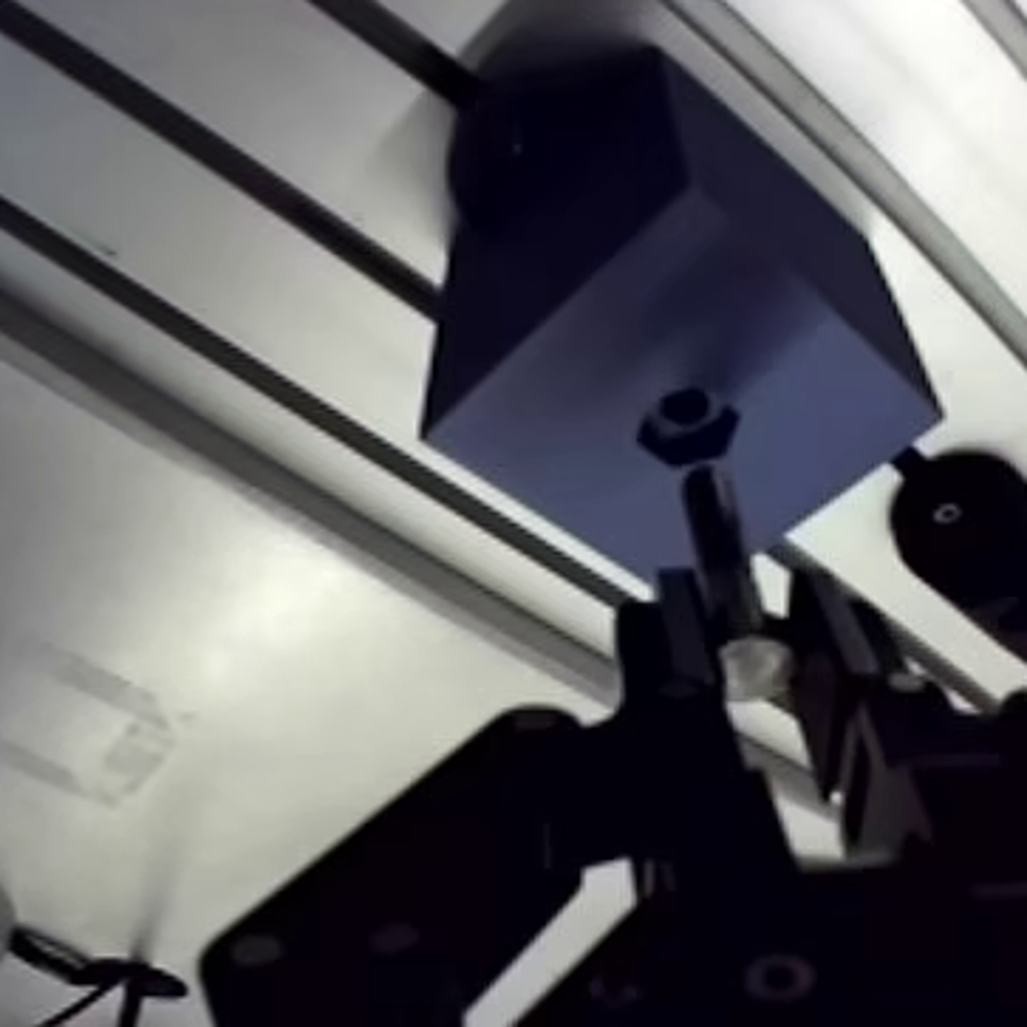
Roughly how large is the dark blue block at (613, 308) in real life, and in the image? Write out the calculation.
Real size ~ 11.0 cm
Edges: (451, 158), (823, 501)
Size in pixels = sqrt((823 - 451)**2 + (501 - 158)**2) = 506 px
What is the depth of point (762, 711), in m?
0.392
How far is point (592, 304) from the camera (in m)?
0.188
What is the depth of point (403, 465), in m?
0.313
